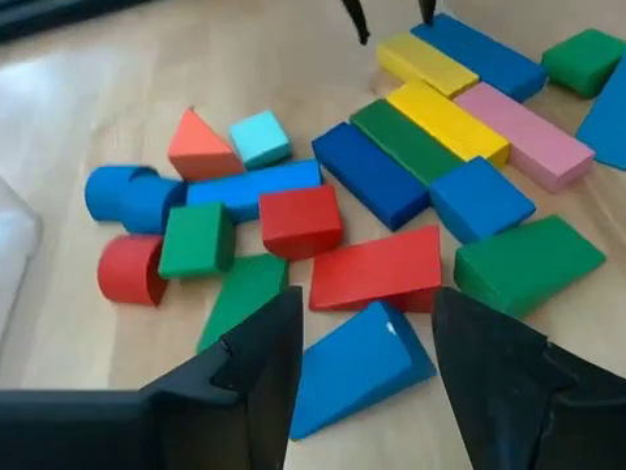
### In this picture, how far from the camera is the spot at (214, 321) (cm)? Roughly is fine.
18 centimetres

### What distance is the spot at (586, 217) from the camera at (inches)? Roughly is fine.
7 inches

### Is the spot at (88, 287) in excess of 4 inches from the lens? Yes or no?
Yes

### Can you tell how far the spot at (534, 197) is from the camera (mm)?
200 millimetres

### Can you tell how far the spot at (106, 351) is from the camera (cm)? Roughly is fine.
20 centimetres

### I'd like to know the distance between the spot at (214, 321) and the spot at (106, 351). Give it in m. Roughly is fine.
0.07 metres

